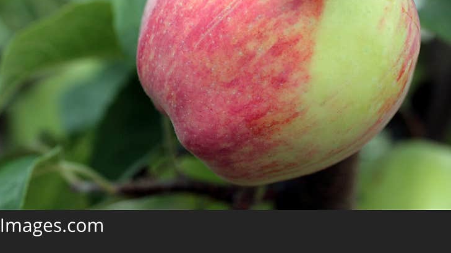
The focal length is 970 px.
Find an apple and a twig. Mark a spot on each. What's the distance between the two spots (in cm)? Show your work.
Apple: at (275, 45), depth ≈ 24.6 cm
Twig: at (177, 186), depth ≈ 32.7 cm
Gap in the image plane ≈ 5.4 cm
Depth gap = 32.7 − 24.6 = 8.1 cm
Distance = √(gap in the image plane² + depth gap²) = √(5.4² + 8.1²) = 9.7 cm
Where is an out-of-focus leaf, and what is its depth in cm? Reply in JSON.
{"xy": [57, 43], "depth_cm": 35.5}
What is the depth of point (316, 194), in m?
0.309
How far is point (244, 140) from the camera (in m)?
0.254
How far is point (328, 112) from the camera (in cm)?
24.9
